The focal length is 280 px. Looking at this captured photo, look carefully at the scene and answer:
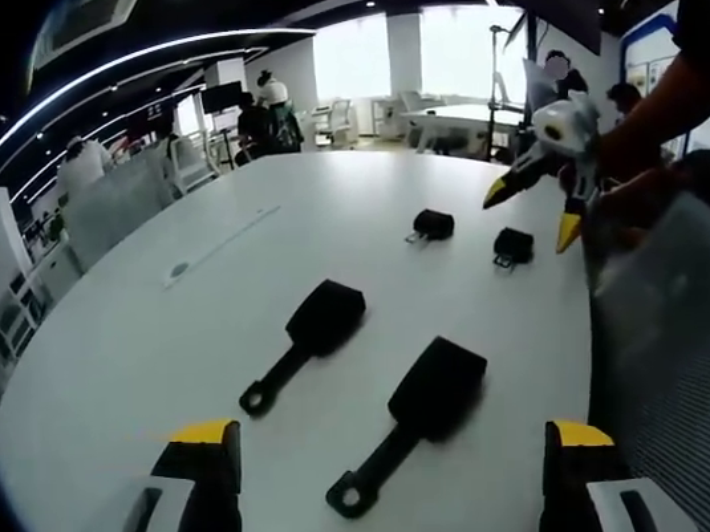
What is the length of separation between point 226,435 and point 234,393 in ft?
0.58

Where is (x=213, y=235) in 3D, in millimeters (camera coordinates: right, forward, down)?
(-286, 512, -64)

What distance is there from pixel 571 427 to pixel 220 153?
392.6 cm

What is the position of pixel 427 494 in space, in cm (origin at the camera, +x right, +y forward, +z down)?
(4.5, 13.9, 15.4)

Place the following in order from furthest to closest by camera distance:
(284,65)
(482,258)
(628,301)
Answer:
(284,65)
(482,258)
(628,301)

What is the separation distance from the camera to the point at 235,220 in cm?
54.7

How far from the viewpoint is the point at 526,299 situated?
26.7 centimetres

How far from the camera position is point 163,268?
44.3 cm

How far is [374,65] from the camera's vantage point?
148.73 inches

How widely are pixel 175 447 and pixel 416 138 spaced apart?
2.52 metres

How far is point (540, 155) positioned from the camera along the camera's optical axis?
0.28m

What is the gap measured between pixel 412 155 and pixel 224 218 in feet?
1.75

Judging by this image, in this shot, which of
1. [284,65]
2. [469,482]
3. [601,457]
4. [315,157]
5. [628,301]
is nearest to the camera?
[601,457]

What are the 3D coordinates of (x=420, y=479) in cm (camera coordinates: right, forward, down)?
(4.1, 14.9, 14.7)

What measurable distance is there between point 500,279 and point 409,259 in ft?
0.39

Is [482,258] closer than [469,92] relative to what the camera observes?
Yes

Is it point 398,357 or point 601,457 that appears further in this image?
point 398,357

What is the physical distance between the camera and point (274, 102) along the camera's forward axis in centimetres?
269.9

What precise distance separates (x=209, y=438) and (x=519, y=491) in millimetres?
196

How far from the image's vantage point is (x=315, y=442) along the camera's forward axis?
0.606ft

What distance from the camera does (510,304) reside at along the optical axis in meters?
0.27

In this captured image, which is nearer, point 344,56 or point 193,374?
point 193,374

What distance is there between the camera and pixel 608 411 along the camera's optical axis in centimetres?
14.2
